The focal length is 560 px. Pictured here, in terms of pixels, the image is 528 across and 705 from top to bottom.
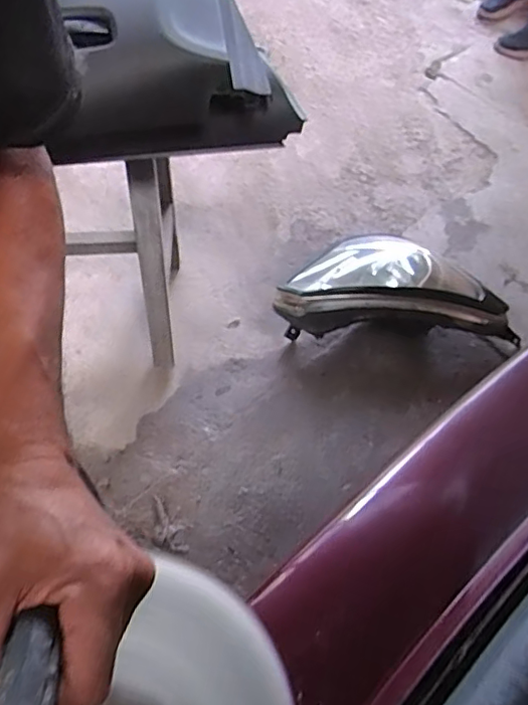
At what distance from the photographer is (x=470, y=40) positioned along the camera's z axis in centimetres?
216.8

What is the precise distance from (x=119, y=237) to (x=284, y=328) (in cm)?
45.3

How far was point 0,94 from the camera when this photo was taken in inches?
9.78

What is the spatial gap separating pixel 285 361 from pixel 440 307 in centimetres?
38.5

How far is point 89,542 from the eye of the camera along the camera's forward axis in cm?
24.3

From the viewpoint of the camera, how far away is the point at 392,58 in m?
2.057

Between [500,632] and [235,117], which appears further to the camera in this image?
[235,117]

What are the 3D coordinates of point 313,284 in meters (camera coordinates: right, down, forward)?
(0.115, -0.159, 1.313)

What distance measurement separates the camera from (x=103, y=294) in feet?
4.974

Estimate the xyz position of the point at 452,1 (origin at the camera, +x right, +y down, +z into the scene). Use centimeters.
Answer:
(79.0, -147.4, 237.6)

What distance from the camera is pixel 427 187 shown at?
5.676ft

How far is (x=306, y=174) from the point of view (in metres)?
1.747

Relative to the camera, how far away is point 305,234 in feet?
5.303

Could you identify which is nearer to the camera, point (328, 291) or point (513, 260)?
point (328, 291)

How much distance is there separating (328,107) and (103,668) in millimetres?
1993

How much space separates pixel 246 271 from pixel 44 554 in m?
1.344

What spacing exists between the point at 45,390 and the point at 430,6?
2709 millimetres

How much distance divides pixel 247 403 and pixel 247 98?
2.341 feet

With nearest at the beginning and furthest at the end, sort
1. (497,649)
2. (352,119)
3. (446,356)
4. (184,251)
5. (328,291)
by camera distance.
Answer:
(497,649) < (328,291) < (446,356) < (184,251) < (352,119)

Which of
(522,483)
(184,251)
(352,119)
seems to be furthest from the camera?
(352,119)

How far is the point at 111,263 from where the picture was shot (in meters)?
1.528

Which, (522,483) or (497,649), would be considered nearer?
(497,649)

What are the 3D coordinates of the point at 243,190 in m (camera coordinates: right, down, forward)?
(-0.060, -0.486, 1.691)
